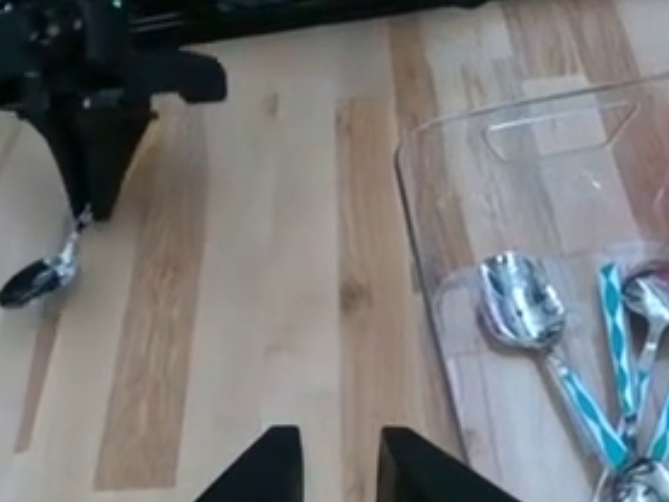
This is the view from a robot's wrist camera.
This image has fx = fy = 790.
Input: From where this photo was taken, how far away is the spot at pixel (x=179, y=389) in m? Round it. Format: JSON
Output: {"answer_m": 0.44}
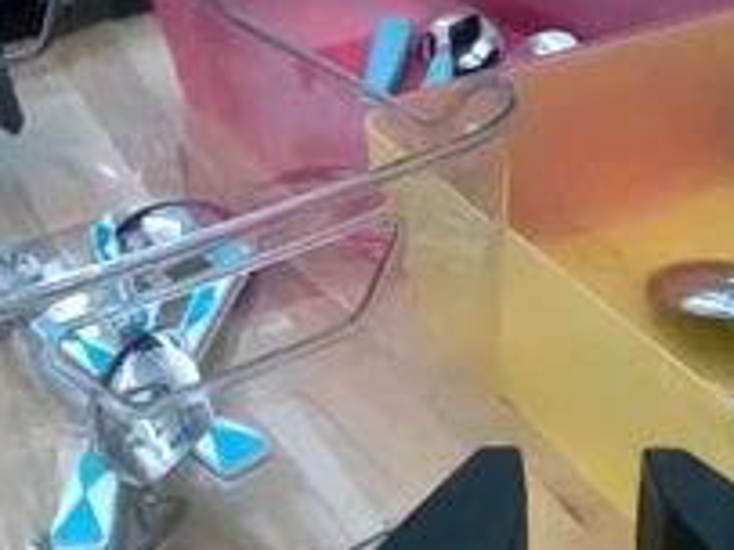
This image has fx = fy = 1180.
Input: From where this photo was taken, how far away is the spot at pixel (x=70, y=59) in m? Round it. Format: JSON
Output: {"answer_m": 0.67}
